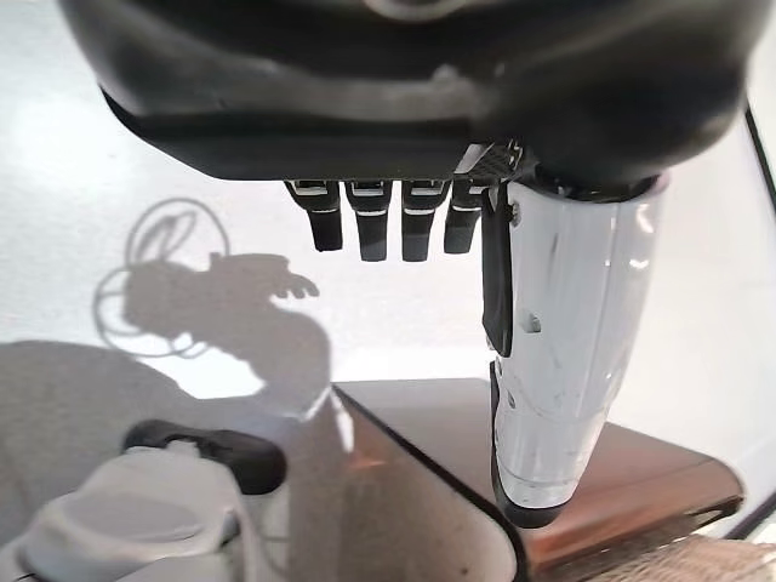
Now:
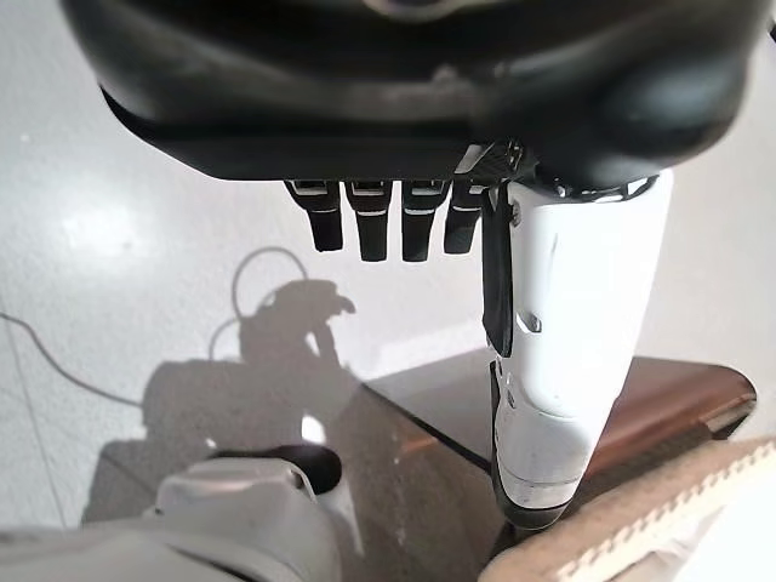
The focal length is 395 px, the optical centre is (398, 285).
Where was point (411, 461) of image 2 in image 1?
[361, 478]
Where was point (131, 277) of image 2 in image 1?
[107, 199]
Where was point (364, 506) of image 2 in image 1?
[300, 516]
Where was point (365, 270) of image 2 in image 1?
[364, 266]
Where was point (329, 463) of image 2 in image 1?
[274, 461]
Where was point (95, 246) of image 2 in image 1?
[74, 154]
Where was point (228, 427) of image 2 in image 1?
[171, 396]
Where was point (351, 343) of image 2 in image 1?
[330, 337]
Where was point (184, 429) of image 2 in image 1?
[120, 386]
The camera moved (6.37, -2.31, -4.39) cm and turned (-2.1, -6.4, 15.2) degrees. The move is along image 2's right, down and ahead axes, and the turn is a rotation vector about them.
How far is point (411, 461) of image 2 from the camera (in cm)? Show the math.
Match in image 1: (361, 478)
Lens distortion: small
With the camera's turn undone = (361, 478) rotated by (2.1, 6.4, -15.2) degrees = (454, 458)
Shift in x = 454 - 411 = 43 px
Pixels from centre = 454 - 398 = 56 px
Depth = (focal length · move right - pixels from centre · move ahead) / shift = (395 · 6.37 - 56 · (-4.39)) / 43 = (2516.15 - (-245.84)) / 43 = 2761.99 / 43 = 64.2 cm
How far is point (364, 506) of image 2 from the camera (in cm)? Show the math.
Match in image 1: (300, 516)
Lens distortion: small
With the camera's turn undone = (300, 516) rotated by (2.1, 6.4, -15.2) degrees = (406, 506)
Shift in x = 406 - 364 = 42 px
Pixels from centre = 406 - 398 = 8 px
Depth = (focal length · move right - pixels from centre · move ahead) / shift = (395 · 6.37 - 8 · (-4.39)) / 42 = (2516.15 - (-35.12)) / 42 = 2551.27 / 42 = 60.7 cm
